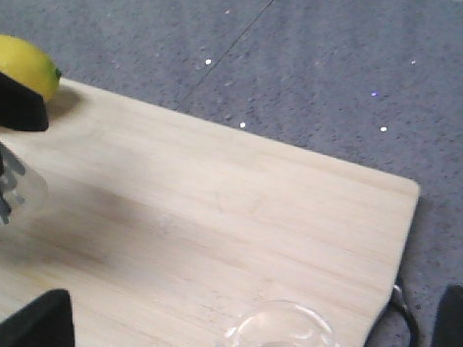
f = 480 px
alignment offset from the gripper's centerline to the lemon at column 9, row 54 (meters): left 0.177; up 0.041
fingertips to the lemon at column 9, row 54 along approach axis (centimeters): 26.0
